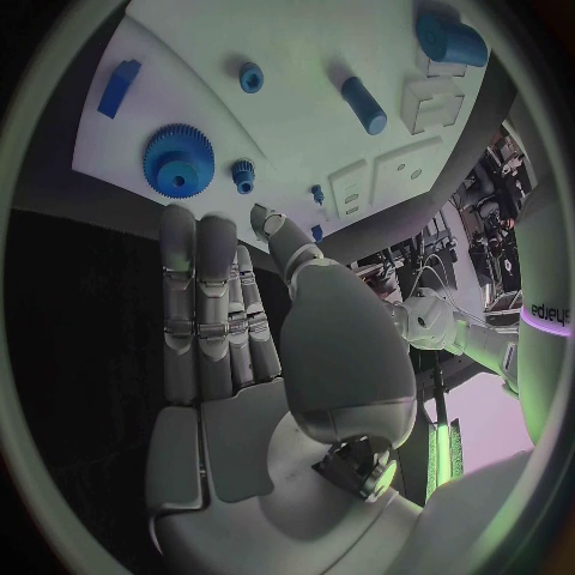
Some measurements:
Question: Find a smaller gear and give the pixel. Format: JSON
Answer: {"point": [243, 174]}

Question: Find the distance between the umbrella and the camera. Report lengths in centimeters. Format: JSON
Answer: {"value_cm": null}

